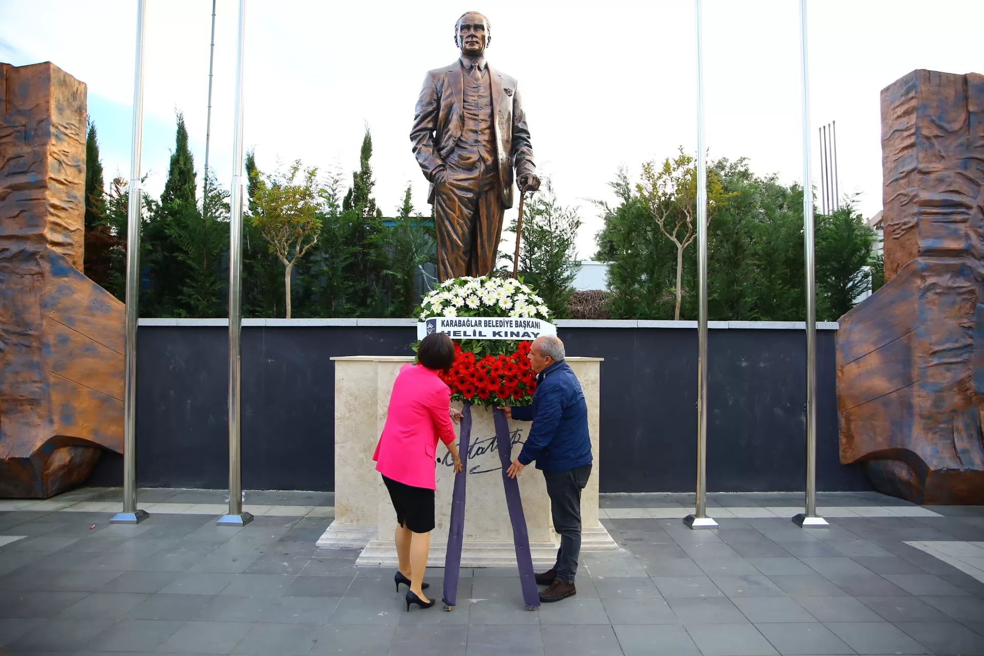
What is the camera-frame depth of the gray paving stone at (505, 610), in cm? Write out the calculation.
Opposite edges: (457, 610), (542, 611)
True size across the view ≈ 43.8 cm
Size in the image = sqrt((542 - 457)^2 + (611 - 610)^2) = 85 px
Focal length ≈ 670 px
Depth = focal length * true size / size in the image = 670 * 43.8 / 85 = 345.2 cm
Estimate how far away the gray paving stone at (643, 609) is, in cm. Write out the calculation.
Opposite edges: (605, 610), (672, 610)
True size across the view ≈ 34.4 cm
Size in the image = 672 - 605 = 67 px
Depth = focal length * true size / size in the image = 670 * 34.4 / 67 = 344.0 cm
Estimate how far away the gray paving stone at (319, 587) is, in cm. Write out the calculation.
Opposite edges: (289, 585), (348, 586)
True size across the view ≈ 33.4 cm
Size in the image = sqrt((348 - 289)^2 + (586 - 585)^2) = 59 px
Depth = focal length * true size / size in the image = 670 * 33.4 / 59 = 379.3 cm
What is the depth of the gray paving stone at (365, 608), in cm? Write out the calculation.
Opposite edges: (336, 608), (402, 608)
True size across the view ≈ 34.1 cm
Size in the image = 402 - 336 = 66 px
Depth = focal length * true size / size in the image = 670 * 34.1 / 66 = 346.2 cm
